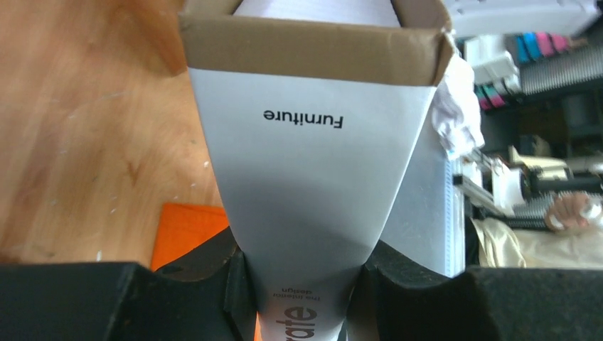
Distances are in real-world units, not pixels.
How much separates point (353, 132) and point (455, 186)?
81.9 centimetres

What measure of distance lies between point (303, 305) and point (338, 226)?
43 millimetres

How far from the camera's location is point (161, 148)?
0.291 meters

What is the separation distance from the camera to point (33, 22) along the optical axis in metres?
0.234

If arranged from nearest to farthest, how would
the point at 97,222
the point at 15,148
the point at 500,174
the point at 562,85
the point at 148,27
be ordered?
1. the point at 15,148
2. the point at 97,222
3. the point at 148,27
4. the point at 500,174
5. the point at 562,85

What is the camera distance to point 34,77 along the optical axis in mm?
231

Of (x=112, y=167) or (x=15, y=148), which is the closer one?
(x=15, y=148)

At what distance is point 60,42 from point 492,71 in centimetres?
353.7

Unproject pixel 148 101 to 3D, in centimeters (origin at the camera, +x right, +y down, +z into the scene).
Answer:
(-14.9, -6.8, 28.8)

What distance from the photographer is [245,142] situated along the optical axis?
0.202 ft

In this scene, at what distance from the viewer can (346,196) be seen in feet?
0.229

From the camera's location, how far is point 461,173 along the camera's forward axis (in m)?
0.811

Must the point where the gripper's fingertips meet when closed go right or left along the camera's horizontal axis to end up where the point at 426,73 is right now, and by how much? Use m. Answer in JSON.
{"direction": "right", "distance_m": 0.020}

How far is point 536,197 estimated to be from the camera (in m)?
0.928

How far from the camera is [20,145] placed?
22.1cm

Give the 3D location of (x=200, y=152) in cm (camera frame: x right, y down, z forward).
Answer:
(-11.1, -2.2, 31.9)

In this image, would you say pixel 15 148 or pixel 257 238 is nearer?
pixel 257 238

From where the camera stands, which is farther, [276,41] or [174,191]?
[174,191]

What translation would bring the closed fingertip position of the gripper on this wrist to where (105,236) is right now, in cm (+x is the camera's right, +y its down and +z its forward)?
(-16.6, 3.4, 10.3)

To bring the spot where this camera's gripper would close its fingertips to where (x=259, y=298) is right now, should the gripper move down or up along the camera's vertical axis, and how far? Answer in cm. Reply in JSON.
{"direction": "down", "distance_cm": 2.4}

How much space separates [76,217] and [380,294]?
26.7 cm

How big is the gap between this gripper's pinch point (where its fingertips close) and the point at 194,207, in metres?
0.191

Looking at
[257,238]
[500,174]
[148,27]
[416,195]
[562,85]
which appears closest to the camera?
[257,238]

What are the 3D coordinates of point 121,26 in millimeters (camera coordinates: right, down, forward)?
(-169, -135, 278)

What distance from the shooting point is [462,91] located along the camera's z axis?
0.720 meters

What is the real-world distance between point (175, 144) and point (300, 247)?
0.257m

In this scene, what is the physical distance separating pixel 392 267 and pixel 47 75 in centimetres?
29.2
